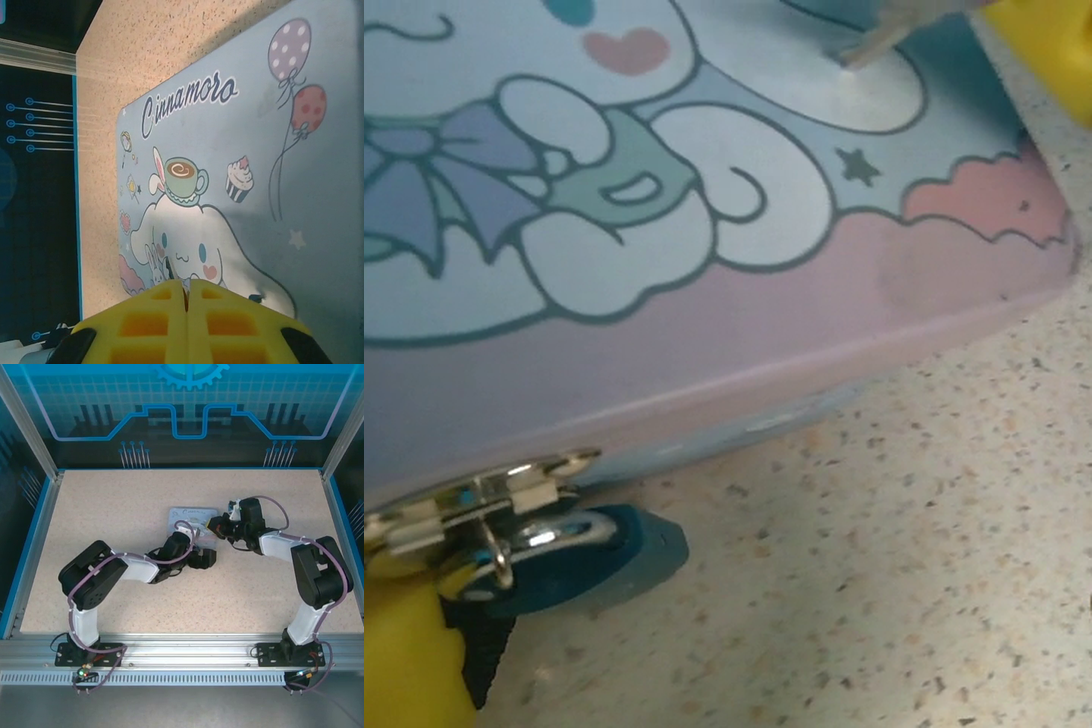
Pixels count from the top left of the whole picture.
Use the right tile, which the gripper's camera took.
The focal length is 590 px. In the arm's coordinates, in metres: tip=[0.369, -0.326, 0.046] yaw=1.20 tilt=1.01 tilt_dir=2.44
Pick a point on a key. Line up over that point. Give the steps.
Key: pixel (883, 34)
Going straight down, the gripper lands at: (728, 594)
Error right in the picture ≈ -0.015 m (measured in the arm's xy plane; from this camera angle, the point appears right of the landing spot)
Error up in the picture ≈ 0.056 m
Picture right, in the arm's axes = (cos(yaw), sin(yaw)) = (cos(1.20), sin(1.20)) = (0.362, 0.932)
Picture up, in the arm's axes = (-sin(yaw), cos(yaw)) = (-0.932, 0.362)
Move = error right * picture right + error up * picture up = -0.015 * (0.362, 0.932) + 0.056 * (-0.932, 0.362) = (-0.058, 0.006) m
Goal = tip + move = (0.369, -0.326) + (-0.058, 0.006) = (0.311, -0.320) m
Distance to move = sqrt((-0.058)^2 + 0.006^2) = 0.058 m
Already lined up (within 0.02 m)? 0.058 >= 0.02, so no
